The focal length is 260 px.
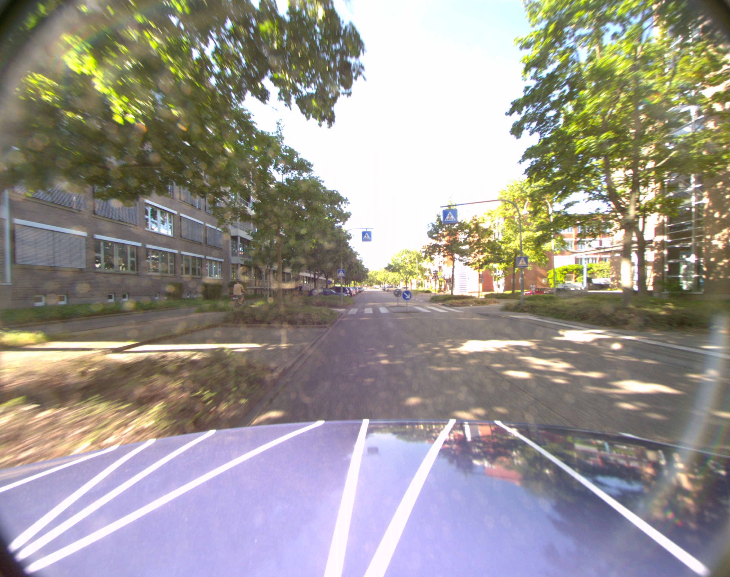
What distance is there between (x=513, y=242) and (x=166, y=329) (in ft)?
83.8

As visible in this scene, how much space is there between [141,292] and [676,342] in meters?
28.4

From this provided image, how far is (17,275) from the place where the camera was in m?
12.8

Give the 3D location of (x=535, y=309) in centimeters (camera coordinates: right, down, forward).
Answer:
(824, 90, 1251)

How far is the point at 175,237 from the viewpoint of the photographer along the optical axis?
23.2 m

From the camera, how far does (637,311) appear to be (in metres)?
8.01

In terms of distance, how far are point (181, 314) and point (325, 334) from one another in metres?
9.23

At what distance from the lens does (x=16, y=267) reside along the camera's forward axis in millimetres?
12850

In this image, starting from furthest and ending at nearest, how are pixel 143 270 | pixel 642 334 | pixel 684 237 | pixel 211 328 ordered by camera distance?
1. pixel 143 270
2. pixel 684 237
3. pixel 211 328
4. pixel 642 334

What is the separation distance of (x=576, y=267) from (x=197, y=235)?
5955 centimetres

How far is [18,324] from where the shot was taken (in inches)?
343

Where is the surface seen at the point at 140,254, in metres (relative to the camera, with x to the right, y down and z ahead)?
(-17.39, -2.80, 19.70)

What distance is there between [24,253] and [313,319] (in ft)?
51.2

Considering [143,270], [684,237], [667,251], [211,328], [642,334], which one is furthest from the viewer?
[143,270]

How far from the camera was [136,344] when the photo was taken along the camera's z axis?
6.91 meters

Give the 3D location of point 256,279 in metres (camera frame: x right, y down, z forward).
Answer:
(-17.35, -1.93, 40.28)

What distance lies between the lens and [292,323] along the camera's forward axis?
10.2 meters

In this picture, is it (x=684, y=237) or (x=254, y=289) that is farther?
(x=254, y=289)

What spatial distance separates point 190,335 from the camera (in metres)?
8.59

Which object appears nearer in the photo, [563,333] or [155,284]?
[563,333]

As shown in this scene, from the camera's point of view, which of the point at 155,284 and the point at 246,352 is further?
the point at 155,284

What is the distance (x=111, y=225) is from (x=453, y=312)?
23243 mm

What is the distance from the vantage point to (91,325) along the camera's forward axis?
9827 millimetres
